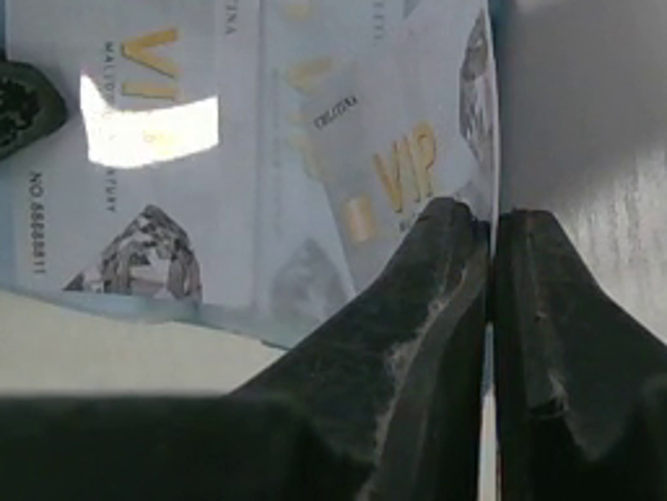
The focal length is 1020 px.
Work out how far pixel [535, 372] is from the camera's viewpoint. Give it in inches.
About 3.3 in.

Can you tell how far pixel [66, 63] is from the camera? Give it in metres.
Maybe 0.238 m.

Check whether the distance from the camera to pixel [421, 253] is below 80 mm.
no

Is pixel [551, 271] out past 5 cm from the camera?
yes

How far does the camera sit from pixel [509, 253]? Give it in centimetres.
Looks like 12.0 cm.

